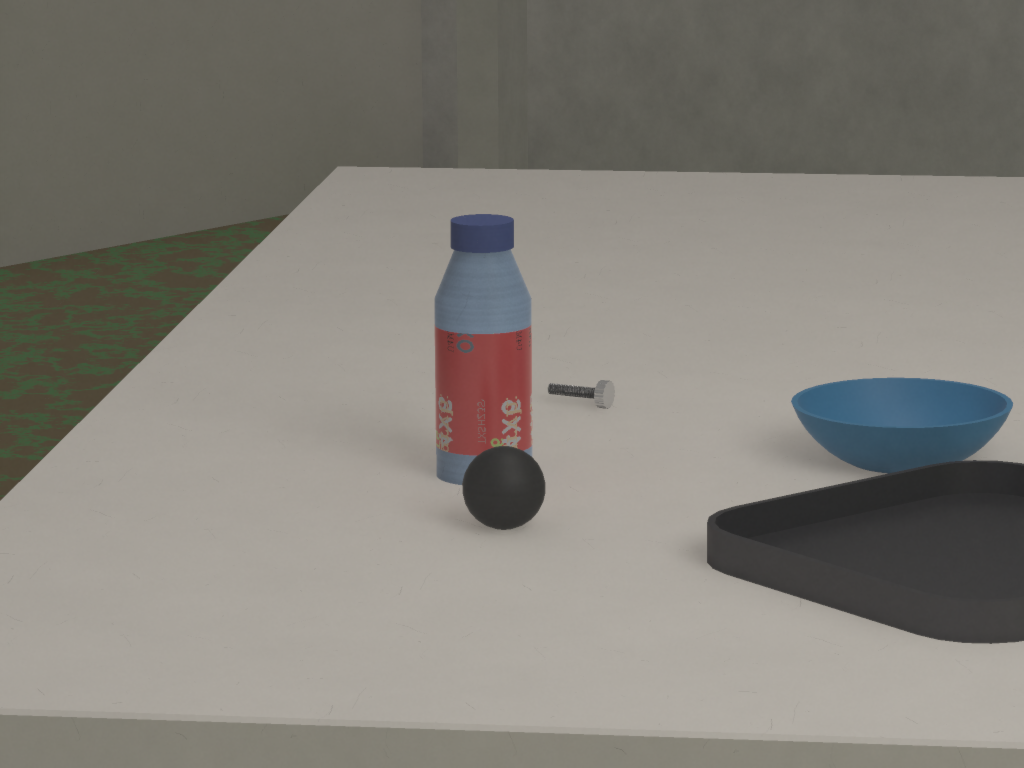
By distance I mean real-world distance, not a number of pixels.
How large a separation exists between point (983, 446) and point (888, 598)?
0.27 metres

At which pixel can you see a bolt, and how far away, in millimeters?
[596, 393], 2110 millimeters

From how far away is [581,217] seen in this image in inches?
103.68

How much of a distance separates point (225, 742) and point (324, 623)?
13.4 cm

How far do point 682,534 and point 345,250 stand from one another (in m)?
0.70

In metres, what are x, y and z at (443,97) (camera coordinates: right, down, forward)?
(-0.102, -0.426, 6.160)

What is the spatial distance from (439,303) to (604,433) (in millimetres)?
150

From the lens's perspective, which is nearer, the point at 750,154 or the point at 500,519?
the point at 500,519

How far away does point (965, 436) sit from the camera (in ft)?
6.42

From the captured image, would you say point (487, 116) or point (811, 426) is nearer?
point (811, 426)

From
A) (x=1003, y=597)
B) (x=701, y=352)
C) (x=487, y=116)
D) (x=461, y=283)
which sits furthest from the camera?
(x=487, y=116)

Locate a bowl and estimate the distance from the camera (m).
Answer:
[901, 420], 2.037 m

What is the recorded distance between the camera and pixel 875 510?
190.0 cm

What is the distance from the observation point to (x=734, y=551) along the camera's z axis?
1800 millimetres

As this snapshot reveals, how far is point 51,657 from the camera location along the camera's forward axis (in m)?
1.69

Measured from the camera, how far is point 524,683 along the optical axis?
1.65 m

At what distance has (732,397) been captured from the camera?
213.8 cm

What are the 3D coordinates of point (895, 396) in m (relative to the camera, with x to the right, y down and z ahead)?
(0.189, 0.006, 2.042)

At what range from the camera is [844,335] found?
228.3cm
